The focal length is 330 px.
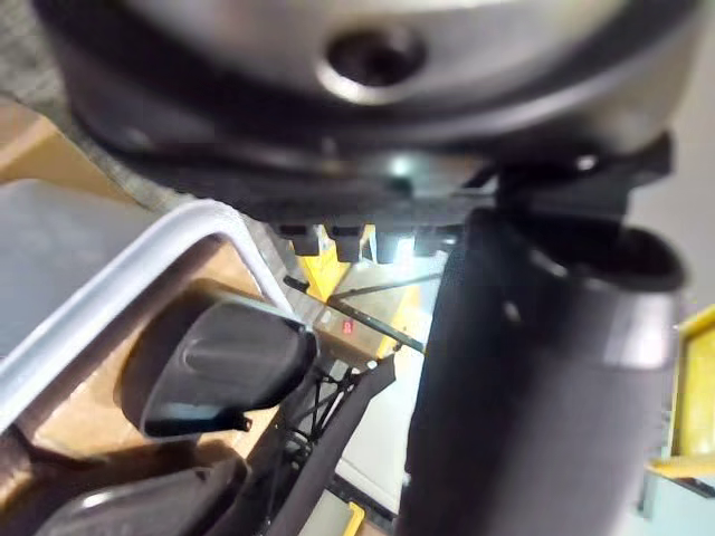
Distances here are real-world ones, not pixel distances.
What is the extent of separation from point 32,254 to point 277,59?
1.378 ft

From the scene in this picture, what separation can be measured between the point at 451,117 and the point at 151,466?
440 mm

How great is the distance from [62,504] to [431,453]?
35.8 centimetres

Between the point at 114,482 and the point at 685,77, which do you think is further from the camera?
the point at 114,482

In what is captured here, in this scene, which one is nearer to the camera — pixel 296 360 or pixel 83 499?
pixel 83 499

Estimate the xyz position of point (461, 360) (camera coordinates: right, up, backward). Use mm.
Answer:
(15, -12, -55)

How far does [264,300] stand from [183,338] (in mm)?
161

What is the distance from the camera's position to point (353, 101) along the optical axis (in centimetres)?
4.5

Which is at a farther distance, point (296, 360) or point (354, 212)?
point (296, 360)

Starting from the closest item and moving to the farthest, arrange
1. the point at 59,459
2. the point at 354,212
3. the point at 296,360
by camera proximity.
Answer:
the point at 354,212 < the point at 59,459 < the point at 296,360

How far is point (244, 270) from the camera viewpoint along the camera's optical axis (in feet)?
1.328

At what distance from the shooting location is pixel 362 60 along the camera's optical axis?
4.2cm

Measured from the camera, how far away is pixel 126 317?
0.980 ft

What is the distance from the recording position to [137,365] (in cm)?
29.1

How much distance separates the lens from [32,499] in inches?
9.91

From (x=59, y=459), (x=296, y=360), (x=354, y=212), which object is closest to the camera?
(x=354, y=212)

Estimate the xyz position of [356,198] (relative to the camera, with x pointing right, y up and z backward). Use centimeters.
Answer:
(-0.3, 1.7, -6.3)

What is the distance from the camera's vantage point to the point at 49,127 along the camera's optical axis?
459mm

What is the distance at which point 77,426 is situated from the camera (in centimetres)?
28.3

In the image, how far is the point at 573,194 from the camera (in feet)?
0.165

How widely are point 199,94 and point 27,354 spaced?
1.063ft

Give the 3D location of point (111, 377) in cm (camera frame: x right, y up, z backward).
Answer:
(-23.3, -7.9, -29.5)
